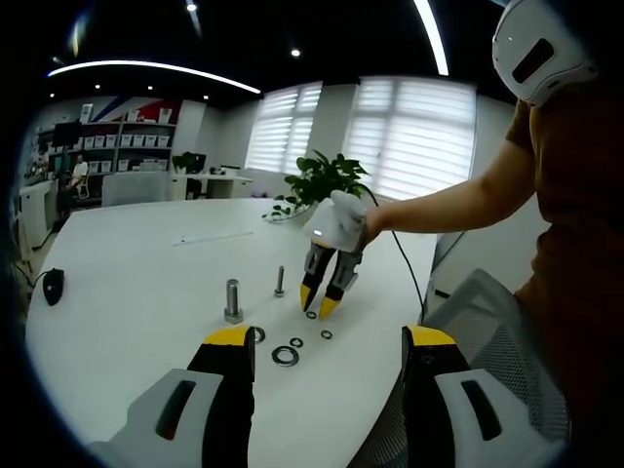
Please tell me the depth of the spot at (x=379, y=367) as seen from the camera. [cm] 24.5cm
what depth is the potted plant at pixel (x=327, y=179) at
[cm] 97.1cm
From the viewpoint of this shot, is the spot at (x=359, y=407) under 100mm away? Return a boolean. false
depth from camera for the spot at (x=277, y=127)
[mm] 3402mm
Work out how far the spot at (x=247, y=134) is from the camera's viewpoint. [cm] 385.1cm
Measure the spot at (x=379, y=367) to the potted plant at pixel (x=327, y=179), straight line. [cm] 86.6cm
